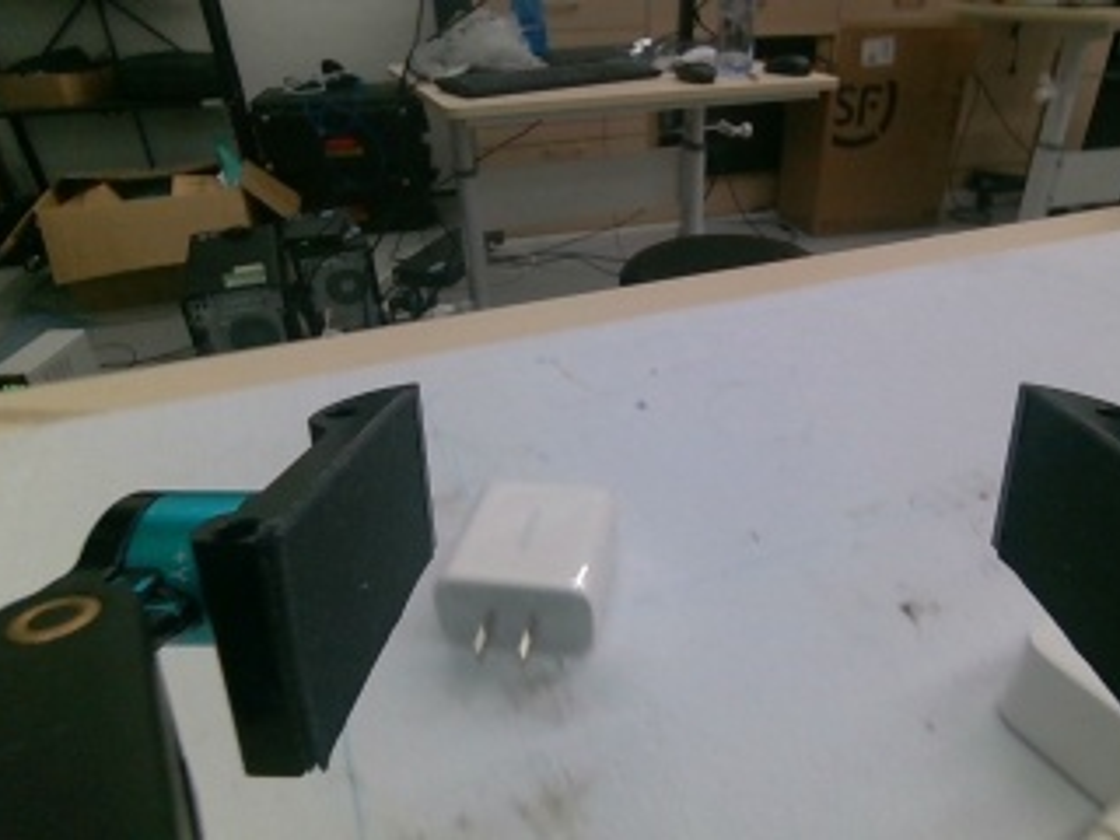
- Where is the charger near (519, 586) vertically in the frame compared to the black stool near (705, 253), up or down?
(A) down (B) up
- A
- To reach the white power strip near (1062, 712), which is stationary, would the black stool near (705, 253) move closer to the camera or farther from the camera?
(A) closer (B) farther
- A
- Thinking about the charger near (519, 586), would the black stool near (705, 253) need to go farther away from the camera or closer to the camera to end up in the same spot?
(A) closer (B) farther
- A
- Right or left: which way would the white power strip near (1062, 712) need to move to be horizontally centred in the frame?
(A) right (B) left
- B
- Is the charger near (519, 586) too big across to fit between gripper fingers set to 9 cm?
(A) Yes (B) No
- B
